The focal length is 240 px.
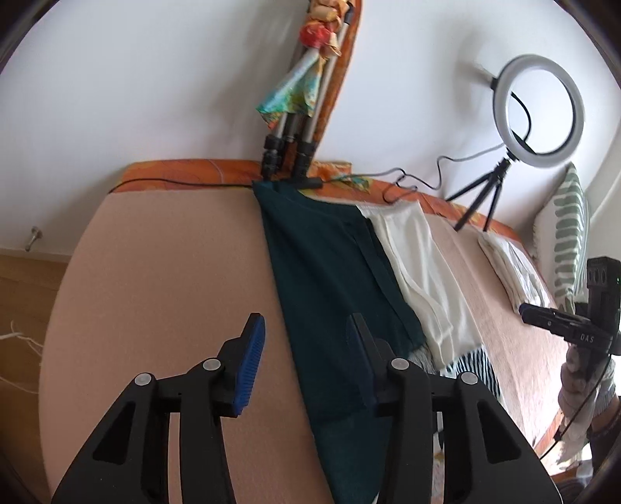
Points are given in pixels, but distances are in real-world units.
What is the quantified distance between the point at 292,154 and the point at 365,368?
0.342m

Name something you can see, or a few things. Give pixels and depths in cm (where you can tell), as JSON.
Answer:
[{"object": "scarf", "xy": [292, 92], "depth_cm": 24.8}, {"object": "tripod", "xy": [539, 112]}, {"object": "folded white garment", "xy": [512, 271]}, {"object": "green-and-white patterned panel", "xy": [570, 232]}]

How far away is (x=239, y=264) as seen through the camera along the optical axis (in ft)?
0.840

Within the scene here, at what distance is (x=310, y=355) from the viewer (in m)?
0.203

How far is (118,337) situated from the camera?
16.8 cm

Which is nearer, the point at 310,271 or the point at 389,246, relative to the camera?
the point at 310,271

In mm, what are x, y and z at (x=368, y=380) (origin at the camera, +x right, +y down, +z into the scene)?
(22, 43, 73)

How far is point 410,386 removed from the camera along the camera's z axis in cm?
6.3

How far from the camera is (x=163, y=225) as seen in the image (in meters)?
0.265

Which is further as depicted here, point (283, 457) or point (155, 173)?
point (155, 173)

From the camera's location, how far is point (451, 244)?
394 mm

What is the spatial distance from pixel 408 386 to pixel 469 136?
0.553 meters

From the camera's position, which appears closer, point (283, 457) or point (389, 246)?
point (283, 457)

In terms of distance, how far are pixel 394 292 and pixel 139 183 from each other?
404mm

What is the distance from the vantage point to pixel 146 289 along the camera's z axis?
208mm

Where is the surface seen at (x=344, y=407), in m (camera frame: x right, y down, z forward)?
(0.033, 0.130, 0.176)

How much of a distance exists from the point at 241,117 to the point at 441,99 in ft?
1.203

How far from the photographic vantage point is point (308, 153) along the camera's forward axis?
344mm
